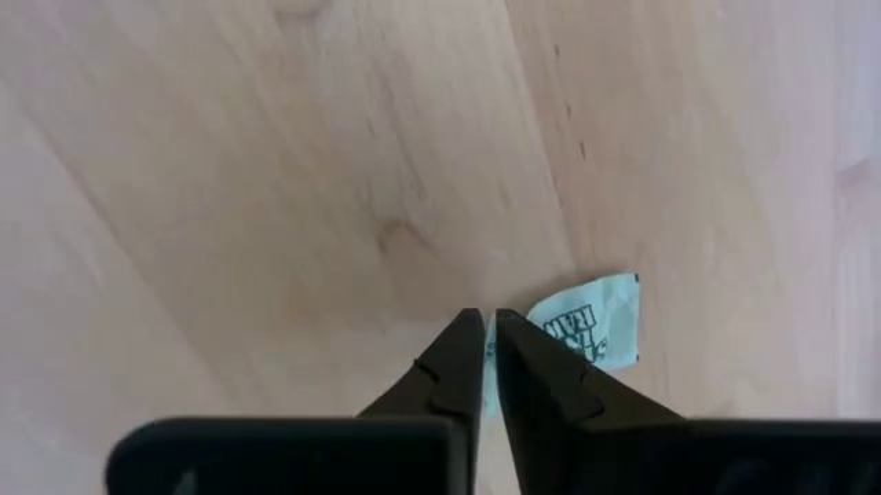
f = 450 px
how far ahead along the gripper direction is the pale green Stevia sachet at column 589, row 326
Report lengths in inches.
0.4
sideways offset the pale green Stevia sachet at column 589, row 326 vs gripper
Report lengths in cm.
2.8 right
